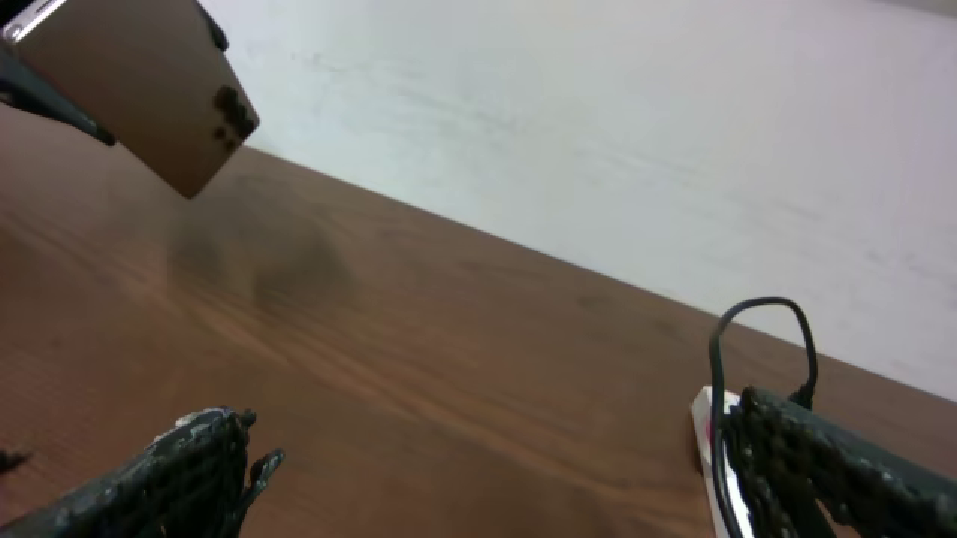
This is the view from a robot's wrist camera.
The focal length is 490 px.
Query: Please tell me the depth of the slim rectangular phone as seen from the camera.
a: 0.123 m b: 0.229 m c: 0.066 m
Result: b
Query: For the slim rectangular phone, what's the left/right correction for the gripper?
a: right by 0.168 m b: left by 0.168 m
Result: b
